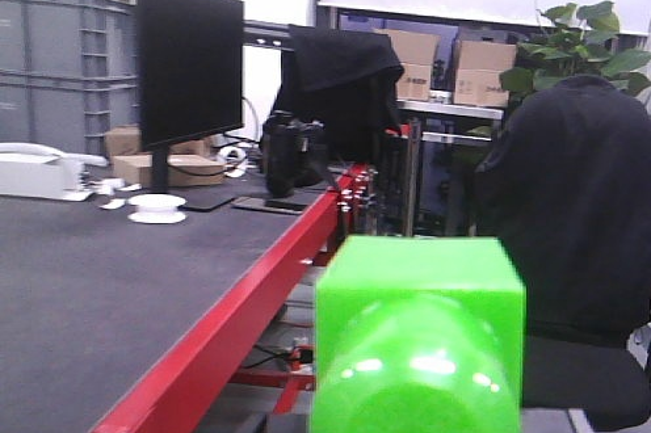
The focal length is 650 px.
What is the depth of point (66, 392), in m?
0.686
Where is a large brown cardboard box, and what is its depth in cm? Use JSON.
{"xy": [133, 168], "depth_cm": 163.0}
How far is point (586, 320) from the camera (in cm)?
193.6
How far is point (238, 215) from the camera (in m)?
1.443
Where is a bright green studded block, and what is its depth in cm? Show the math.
Position in the image: (421, 318)
Endpoints: (311, 422), (519, 431)
Size in pixels = √((519 − 311)² + (431 − 422)²) = 208 px
Real size ≈ 2.8 cm
Depth = focal length × real size ÷ size in pixels = 650 × 2.8 ÷ 208 = 8.7 cm
